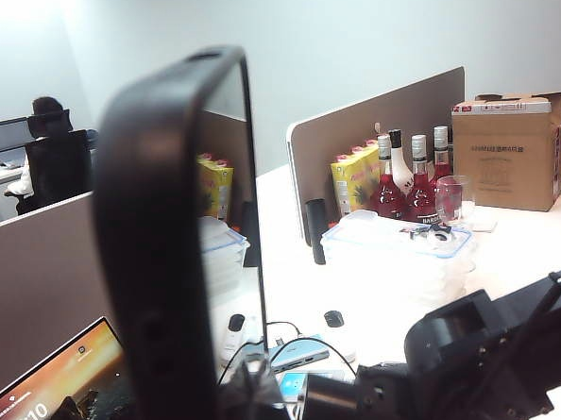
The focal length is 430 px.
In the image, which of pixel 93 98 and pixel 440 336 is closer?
pixel 440 336

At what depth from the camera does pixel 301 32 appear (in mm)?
2542

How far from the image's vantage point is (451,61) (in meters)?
2.054

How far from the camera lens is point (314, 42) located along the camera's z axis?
251.5cm

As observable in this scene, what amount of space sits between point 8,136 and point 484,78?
3.586 meters

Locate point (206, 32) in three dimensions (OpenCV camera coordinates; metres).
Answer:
(-0.531, -1.273, 3.070)

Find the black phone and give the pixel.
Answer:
(173,252)

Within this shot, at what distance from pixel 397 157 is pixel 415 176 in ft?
0.315

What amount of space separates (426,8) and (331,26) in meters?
0.547

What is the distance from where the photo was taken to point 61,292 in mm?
640

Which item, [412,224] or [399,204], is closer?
[412,224]

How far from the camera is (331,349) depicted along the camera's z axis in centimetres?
74.2

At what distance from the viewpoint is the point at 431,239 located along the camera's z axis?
82.2 centimetres

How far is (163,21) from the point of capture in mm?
3337

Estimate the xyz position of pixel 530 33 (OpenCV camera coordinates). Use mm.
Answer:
(1051, -744, 1805)

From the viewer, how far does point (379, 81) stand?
234.4cm

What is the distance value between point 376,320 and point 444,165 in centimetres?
44.7

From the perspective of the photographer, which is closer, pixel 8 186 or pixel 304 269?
pixel 304 269
